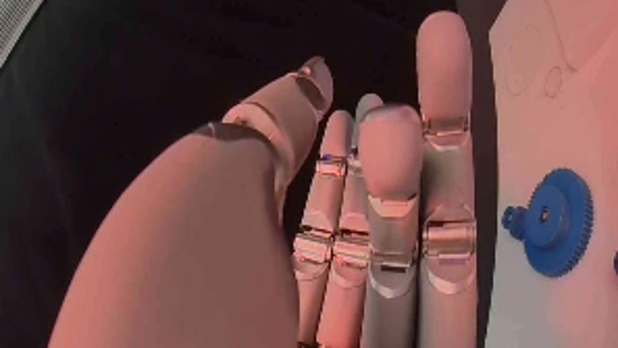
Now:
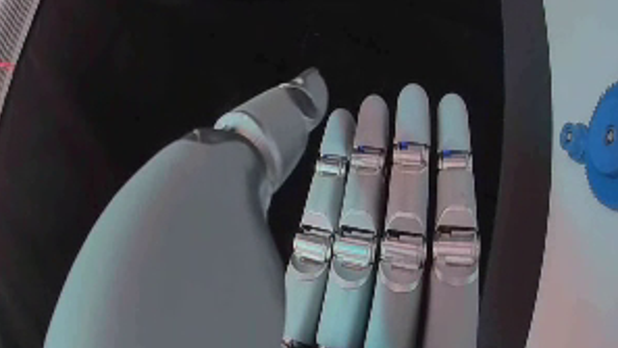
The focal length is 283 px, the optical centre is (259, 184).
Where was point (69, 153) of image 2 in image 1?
[38, 174]
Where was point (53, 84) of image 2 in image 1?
[31, 102]
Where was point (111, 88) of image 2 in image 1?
[89, 119]
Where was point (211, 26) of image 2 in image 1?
[194, 78]
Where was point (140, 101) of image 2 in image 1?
[116, 137]
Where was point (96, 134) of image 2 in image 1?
[68, 161]
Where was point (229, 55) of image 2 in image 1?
[209, 109]
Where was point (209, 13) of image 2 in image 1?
[193, 66]
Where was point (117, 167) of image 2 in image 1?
[85, 199]
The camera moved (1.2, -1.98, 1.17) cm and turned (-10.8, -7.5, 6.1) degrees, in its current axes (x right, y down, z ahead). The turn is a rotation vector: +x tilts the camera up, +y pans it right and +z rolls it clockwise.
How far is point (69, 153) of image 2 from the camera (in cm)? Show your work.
Match in image 1: (38, 174)
Lens distortion: too large to triangulate
Depth ≈ 77.9 cm
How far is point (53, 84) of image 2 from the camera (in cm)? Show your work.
Match in image 1: (31, 102)
Lens distortion: too large to triangulate
Depth ≈ 85.5 cm
